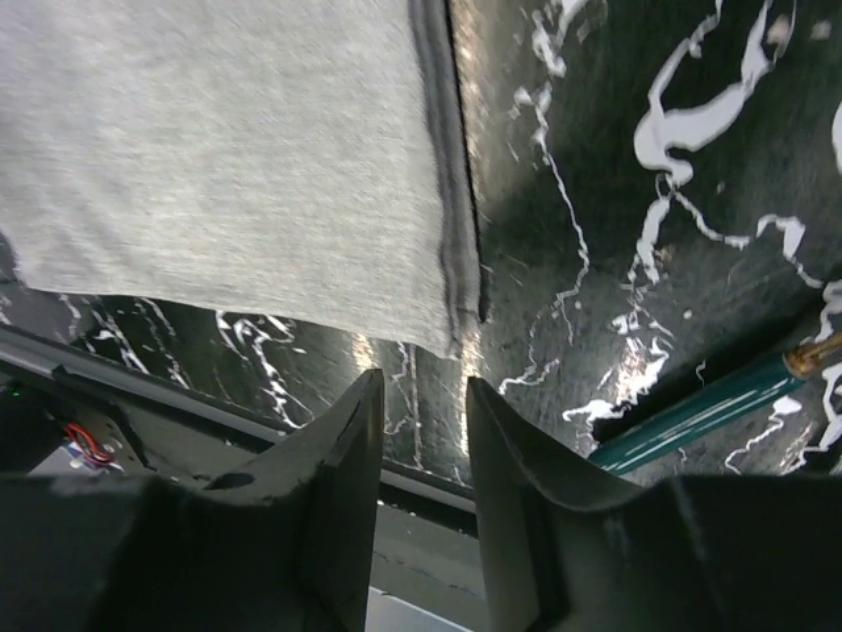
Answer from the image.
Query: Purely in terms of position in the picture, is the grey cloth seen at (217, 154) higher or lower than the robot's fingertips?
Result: Higher.
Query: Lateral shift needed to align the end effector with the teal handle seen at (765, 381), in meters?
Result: Right 0.094 m.
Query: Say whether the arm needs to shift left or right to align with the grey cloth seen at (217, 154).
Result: Left.
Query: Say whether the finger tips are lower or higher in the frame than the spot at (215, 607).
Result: Higher.
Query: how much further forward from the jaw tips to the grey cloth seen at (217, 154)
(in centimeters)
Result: 8.3 cm.
